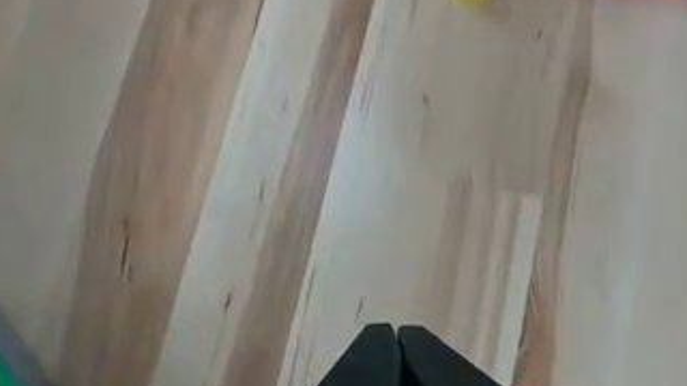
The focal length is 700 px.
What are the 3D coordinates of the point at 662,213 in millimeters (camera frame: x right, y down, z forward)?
(134, 9, 292)

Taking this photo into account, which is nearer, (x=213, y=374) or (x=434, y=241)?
(x=213, y=374)

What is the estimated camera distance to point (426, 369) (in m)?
0.087

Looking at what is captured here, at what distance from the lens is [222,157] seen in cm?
27.3

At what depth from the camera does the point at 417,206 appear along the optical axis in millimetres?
278

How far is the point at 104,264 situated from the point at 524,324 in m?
0.162

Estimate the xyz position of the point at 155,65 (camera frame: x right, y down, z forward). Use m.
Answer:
(-0.074, -0.050, 0.279)

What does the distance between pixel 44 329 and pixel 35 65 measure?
102 millimetres

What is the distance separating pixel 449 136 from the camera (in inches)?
11.36

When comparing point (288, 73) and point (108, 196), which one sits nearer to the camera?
point (108, 196)

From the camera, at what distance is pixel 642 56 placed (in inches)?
12.32

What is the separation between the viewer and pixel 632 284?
282 mm

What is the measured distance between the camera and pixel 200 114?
27.6 cm

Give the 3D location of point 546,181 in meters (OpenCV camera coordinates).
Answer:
(0.084, -0.005, 0.289)

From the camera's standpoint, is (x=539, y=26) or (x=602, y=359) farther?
(x=539, y=26)

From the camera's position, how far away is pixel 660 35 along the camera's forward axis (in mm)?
317

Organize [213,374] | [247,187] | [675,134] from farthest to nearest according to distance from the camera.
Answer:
[675,134]
[247,187]
[213,374]

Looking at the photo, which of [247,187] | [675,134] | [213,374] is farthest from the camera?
[675,134]

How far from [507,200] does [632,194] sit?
2.18 inches

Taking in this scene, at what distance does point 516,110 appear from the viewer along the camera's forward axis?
296mm

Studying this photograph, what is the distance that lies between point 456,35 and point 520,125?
4.7cm

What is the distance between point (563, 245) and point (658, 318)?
48 millimetres

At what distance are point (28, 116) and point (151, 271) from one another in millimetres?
76
